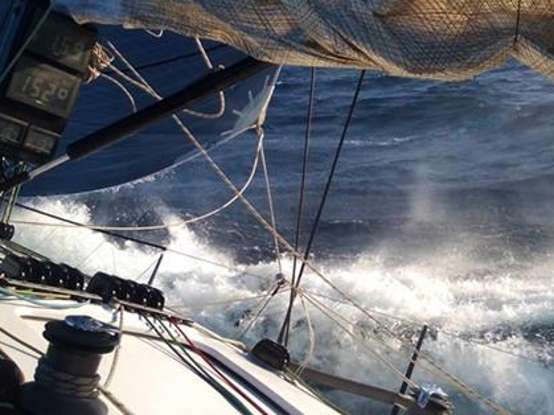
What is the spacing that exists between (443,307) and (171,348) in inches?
210

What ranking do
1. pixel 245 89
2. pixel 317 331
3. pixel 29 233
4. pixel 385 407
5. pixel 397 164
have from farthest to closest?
pixel 397 164
pixel 29 233
pixel 317 331
pixel 385 407
pixel 245 89

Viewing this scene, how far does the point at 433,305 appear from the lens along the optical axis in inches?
324

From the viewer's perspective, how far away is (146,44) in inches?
217

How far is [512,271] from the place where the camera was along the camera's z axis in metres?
8.82

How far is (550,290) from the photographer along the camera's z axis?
8314mm

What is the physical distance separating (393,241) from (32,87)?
662 centimetres

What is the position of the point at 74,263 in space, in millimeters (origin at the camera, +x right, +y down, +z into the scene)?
(-1785, 495, 9068)

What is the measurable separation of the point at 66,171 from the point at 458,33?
4.12 metres

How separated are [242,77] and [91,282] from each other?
0.96 meters

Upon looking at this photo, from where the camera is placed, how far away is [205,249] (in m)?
9.68

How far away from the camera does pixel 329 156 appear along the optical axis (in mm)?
12036

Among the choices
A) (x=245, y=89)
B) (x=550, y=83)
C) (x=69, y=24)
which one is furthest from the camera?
(x=550, y=83)

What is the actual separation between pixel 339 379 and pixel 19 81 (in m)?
1.56

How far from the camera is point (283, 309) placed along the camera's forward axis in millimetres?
8385

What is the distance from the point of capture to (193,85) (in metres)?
3.17

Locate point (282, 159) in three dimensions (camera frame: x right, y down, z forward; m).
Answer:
(0.07, -0.59, 12.20)

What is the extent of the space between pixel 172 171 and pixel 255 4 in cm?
1009

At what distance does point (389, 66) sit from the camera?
219 cm

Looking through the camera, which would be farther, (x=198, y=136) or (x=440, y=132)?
(x=440, y=132)

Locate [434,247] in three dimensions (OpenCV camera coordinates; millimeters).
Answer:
(1496, 384, 9478)

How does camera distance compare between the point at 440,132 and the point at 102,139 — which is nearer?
the point at 102,139

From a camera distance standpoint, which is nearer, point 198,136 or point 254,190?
point 198,136
